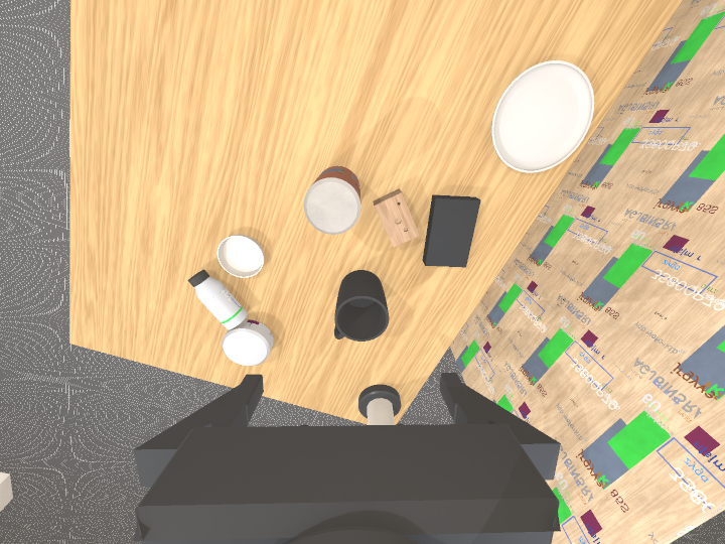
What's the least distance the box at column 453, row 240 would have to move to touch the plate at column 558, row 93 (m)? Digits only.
0.058
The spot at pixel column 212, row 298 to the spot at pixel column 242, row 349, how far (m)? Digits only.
0.111
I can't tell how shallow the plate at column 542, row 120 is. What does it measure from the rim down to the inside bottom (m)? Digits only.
0.009
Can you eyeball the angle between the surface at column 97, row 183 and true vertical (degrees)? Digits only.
90
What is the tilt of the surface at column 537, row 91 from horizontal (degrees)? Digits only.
0
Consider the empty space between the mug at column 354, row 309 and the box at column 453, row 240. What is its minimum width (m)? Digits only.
0.078
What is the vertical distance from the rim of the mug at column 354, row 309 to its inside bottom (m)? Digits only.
0.087
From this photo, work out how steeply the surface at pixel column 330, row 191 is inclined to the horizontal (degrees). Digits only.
0
